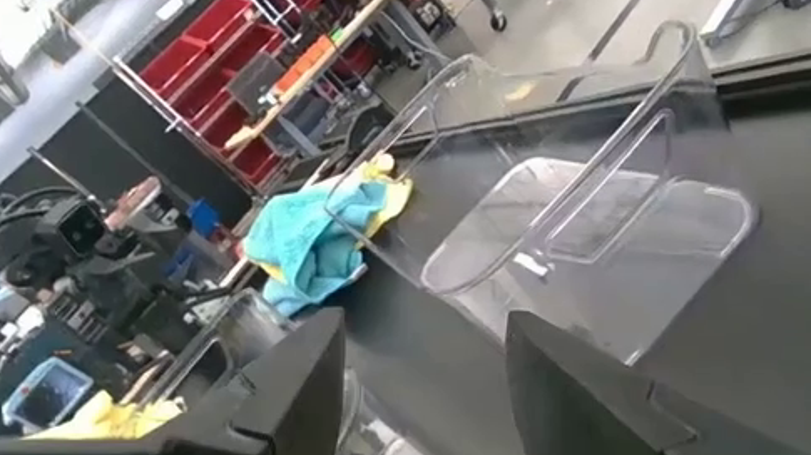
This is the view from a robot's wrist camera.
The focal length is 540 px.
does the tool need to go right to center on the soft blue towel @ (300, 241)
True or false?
False
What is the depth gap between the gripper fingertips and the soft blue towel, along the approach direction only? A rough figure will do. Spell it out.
Four hundred three millimetres
